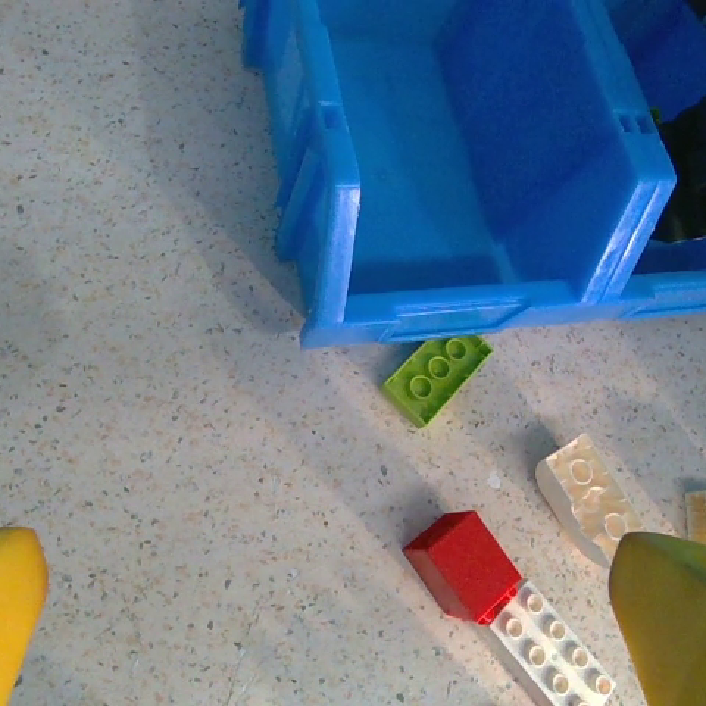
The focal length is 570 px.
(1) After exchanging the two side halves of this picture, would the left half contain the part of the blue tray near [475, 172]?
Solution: Yes
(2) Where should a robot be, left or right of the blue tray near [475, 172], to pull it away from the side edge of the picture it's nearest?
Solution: Left
